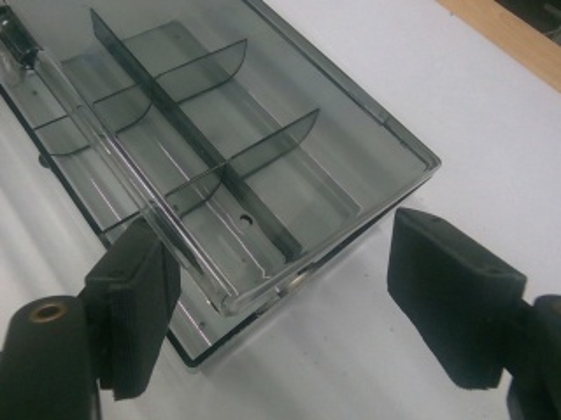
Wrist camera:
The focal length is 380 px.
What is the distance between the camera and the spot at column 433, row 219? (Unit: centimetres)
9.4 centimetres
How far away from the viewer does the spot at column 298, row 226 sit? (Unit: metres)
0.185 metres
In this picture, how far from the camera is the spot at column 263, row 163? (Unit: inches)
7.7 inches
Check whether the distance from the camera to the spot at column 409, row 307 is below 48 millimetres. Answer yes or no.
No
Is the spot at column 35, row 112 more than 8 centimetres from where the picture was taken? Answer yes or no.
Yes
